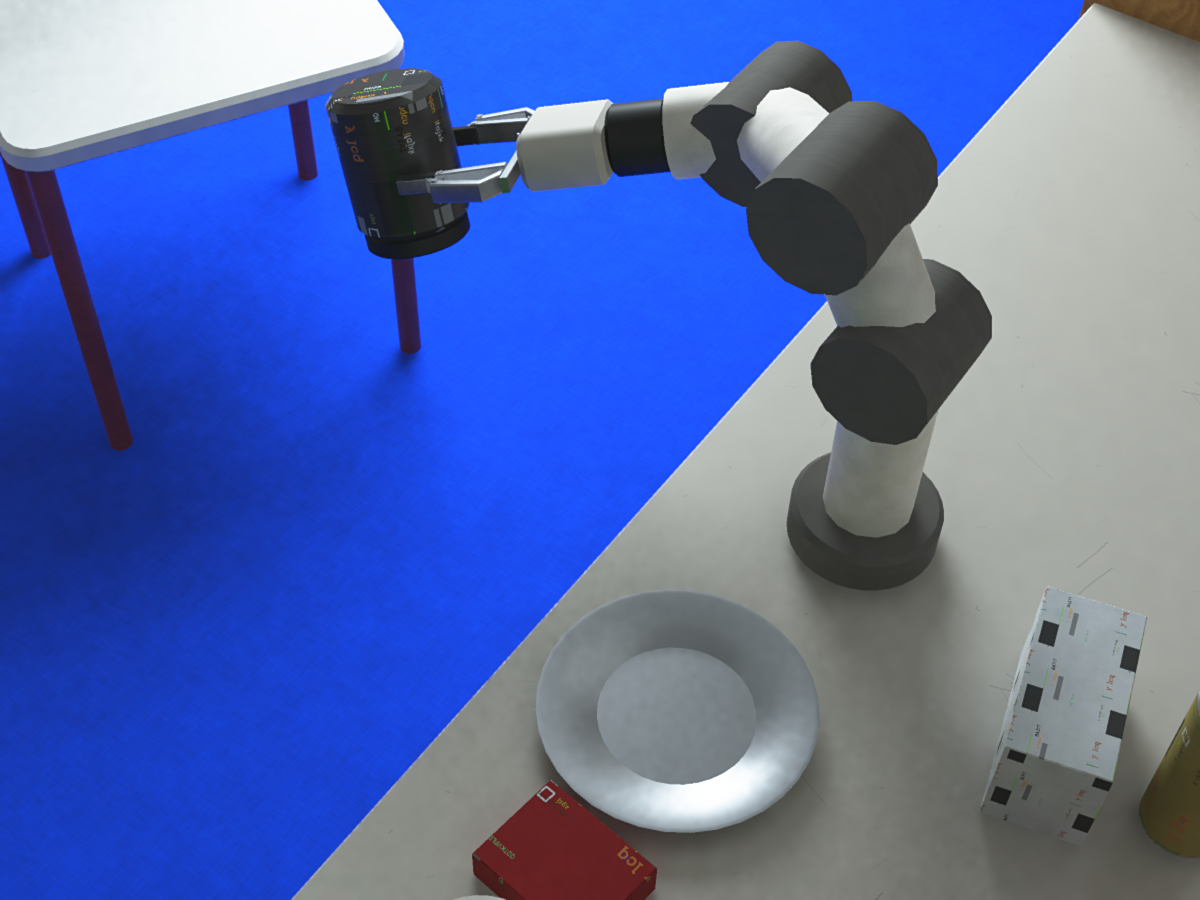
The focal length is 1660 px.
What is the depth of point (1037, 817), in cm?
102.3
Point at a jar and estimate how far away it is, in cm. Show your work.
Position in the image: (392, 146)
Edges: (378, 72), (424, 255)
Apparent size = √((424 − 378)² + (255 − 72)²) = 189 px
Physical size ≈ 13.7 cm
Depth = focal length × physical size ÷ apparent size = 1660 × 13.7 ÷ 189 = 120.3 cm
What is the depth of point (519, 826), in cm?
99.9
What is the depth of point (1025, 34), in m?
2.621
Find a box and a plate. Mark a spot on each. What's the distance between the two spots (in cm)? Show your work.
Box: at (1065, 716), depth ≈ 99.7 cm
Plate: at (677, 711), depth ≈ 108.2 cm
Offset across the image ≈ 22.9 cm
Depth offset = 108.2 − 99.7 = 8.5 cm
Distance = √(offset across the image² + depth offset²) = √(22.9² + 8.5²) = 24.4 cm
